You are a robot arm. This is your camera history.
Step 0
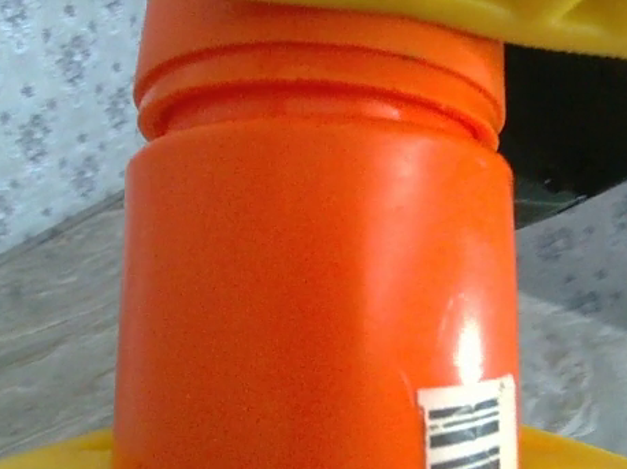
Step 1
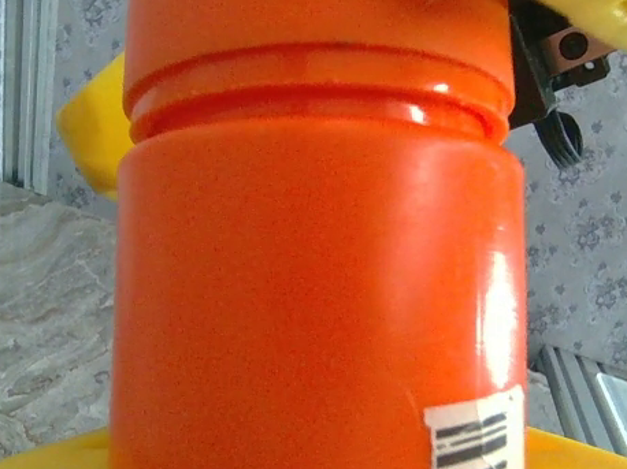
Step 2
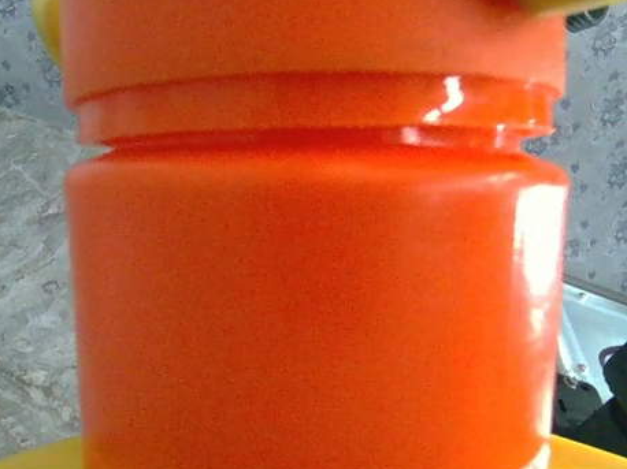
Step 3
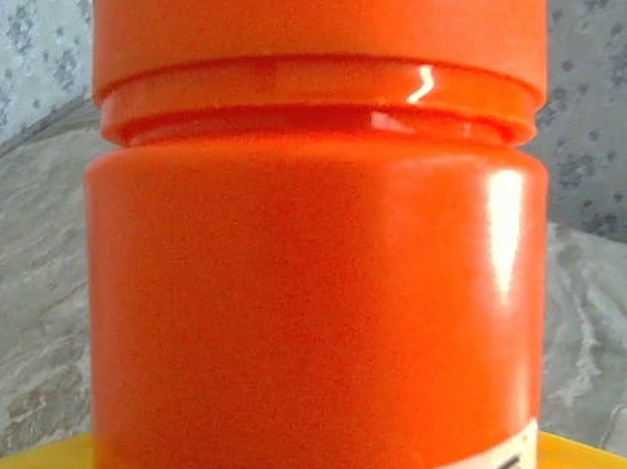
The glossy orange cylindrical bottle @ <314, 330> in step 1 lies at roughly 0.05 metres from the camera.
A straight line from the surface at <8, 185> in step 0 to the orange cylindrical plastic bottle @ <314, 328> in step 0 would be 0.55 metres long.
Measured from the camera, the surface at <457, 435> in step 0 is 0.05 metres away.
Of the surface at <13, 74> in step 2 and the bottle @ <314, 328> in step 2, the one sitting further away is the surface at <13, 74> in step 2.
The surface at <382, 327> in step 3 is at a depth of 0.05 metres.
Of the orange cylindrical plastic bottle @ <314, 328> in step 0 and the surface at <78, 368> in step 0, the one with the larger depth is the surface at <78, 368> in step 0.
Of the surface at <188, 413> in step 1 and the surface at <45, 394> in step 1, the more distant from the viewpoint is the surface at <45, 394> in step 1.
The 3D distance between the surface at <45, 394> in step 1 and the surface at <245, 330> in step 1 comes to 0.43 metres.
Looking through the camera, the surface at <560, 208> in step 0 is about 0.12 metres away.
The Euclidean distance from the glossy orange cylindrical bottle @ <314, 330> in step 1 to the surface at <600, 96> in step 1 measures 0.62 metres.
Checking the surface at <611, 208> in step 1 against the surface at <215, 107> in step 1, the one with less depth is the surface at <215, 107> in step 1.
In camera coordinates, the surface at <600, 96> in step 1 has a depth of 0.57 metres.
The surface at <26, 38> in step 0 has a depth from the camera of 0.48 metres.
